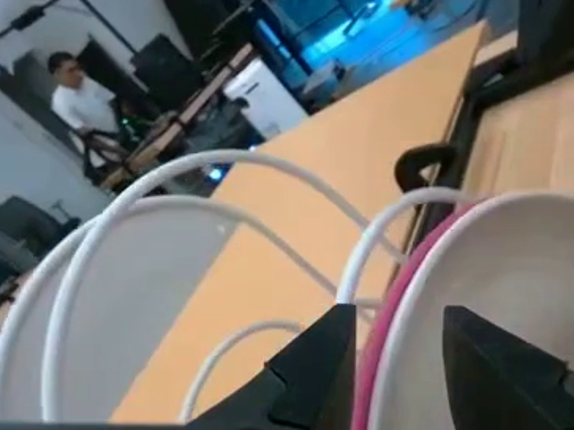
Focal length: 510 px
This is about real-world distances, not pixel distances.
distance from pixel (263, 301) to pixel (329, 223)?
about 13.2 centimetres
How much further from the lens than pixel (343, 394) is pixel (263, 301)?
about 57.4 centimetres
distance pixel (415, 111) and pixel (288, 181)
about 27.2 centimetres
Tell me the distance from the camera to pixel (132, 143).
about 354.1 centimetres
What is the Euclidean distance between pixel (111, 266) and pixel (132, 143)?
about 346.4 centimetres
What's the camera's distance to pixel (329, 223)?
about 67.5 centimetres
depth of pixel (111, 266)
about 23.8 centimetres
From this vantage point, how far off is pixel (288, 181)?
about 92.8 centimetres
